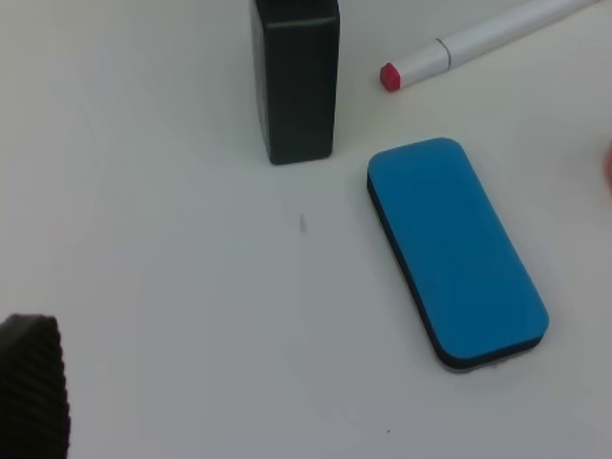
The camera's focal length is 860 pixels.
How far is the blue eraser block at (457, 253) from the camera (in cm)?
43.7
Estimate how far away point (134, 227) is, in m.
0.437
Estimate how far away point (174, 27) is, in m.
0.527
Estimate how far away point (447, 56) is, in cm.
50.6
